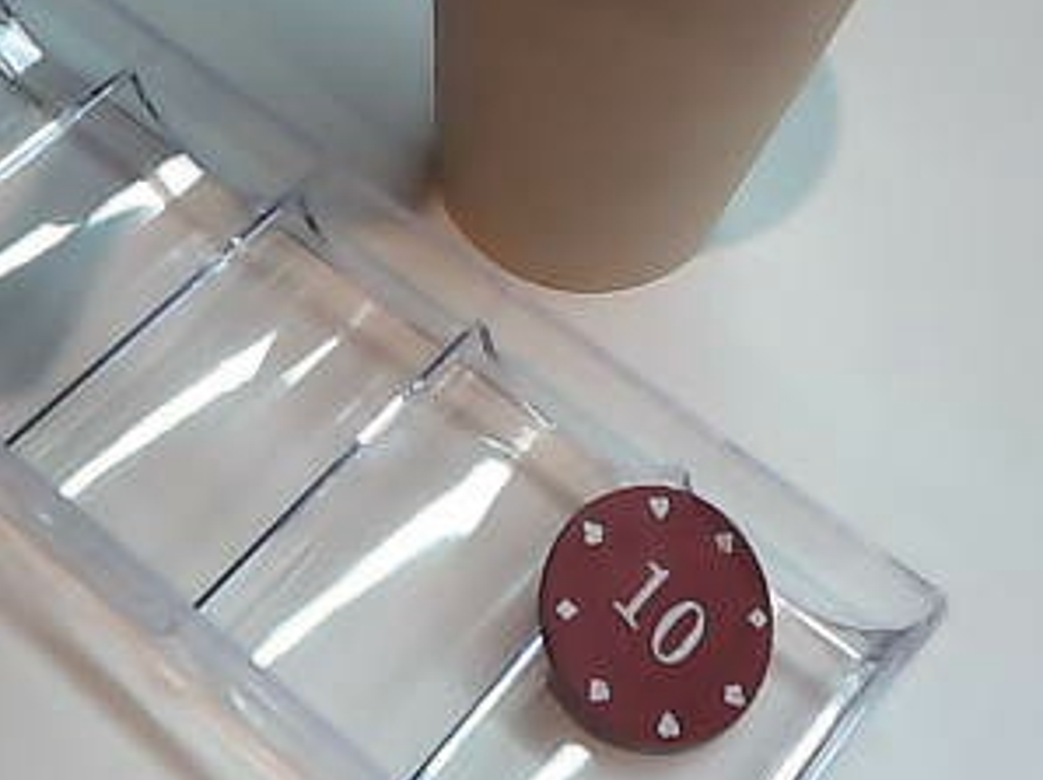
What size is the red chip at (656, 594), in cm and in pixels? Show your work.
Real size ≈ 3.8 cm
Edge pixels: (656, 487), (656, 750)
Size in pixels = 750 - 487 = 263 px
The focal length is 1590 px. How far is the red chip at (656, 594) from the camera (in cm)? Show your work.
Distance = focal length × real size / size in pixels = 1590 × 3.8 / 263 = 23.0 cm
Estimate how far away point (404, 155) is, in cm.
29.3
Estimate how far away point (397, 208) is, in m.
0.288
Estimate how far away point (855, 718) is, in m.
0.242
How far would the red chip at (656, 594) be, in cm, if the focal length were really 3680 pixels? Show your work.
Distance = focal length × real size / size in pixels = 3680 × 3.8 / 263 = 53.2 cm
